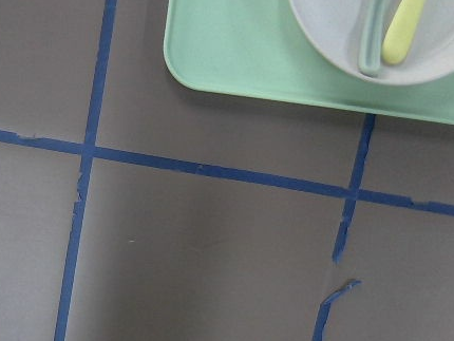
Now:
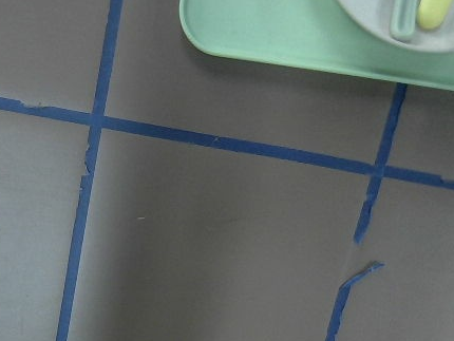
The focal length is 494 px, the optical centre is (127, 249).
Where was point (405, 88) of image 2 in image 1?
[374, 118]
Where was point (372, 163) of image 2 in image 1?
[346, 186]
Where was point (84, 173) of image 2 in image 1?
[77, 200]
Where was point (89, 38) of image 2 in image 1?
[80, 75]
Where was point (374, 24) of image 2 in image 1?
[342, 61]
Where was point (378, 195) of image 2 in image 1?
[353, 217]
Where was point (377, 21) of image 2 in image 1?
[345, 58]
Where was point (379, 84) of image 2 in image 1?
[350, 115]
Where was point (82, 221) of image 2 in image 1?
[76, 244]
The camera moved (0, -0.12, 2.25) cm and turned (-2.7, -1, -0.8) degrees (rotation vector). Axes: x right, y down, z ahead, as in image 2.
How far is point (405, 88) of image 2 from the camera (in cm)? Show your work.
Same point in image 1: (374, 118)
Lens distortion: small
Corrected for the turn = (374, 118) rotated by (2.7, 1, 0.8) degrees = (390, 95)
Shift in x = 390 - 405 = -15 px
Pixels from centre = 390 - 127 = 263 px
Depth = (focal length * move right - pixels from centre * move ahead) / shift = (494 * 0 - 263 * 2.25) / (-15) = (0 - 591.75) / (-15) = -591.75 / (-15) = 39.5 cm
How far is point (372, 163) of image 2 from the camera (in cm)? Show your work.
Same point in image 1: (346, 186)
Lens distortion: small
Corrected for the turn = (346, 186) rotated by (2.7, 1, 0.8) degrees = (359, 165)
Shift in x = 359 - 372 = -13 px
Pixels from centre = 359 - 127 = 232 px
Depth = (focal length * move right - pixels from centre * move ahead) / shift = (494 * 0 - 232 * 2.25) / (-13) = (0 - 522) / (-13) = -522 / (-13) = 40.2 cm
